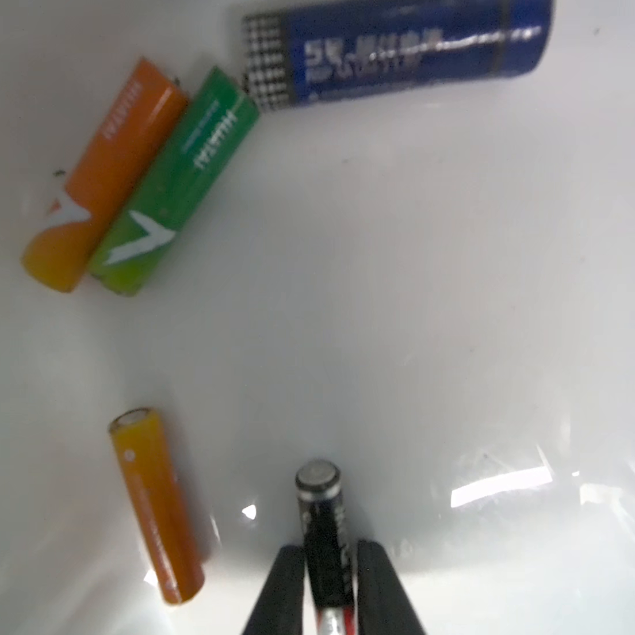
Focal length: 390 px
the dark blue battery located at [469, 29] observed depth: 6.0 centimetres.
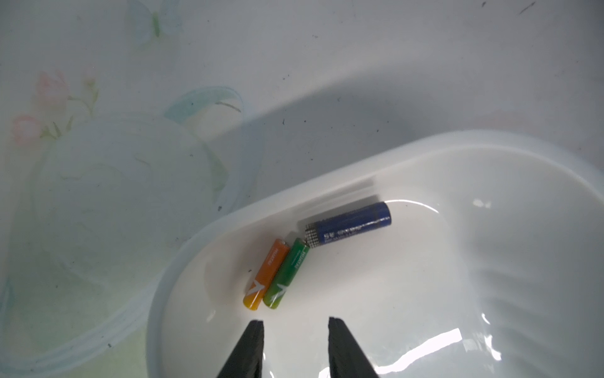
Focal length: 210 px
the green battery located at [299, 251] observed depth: 12.4 centimetres.
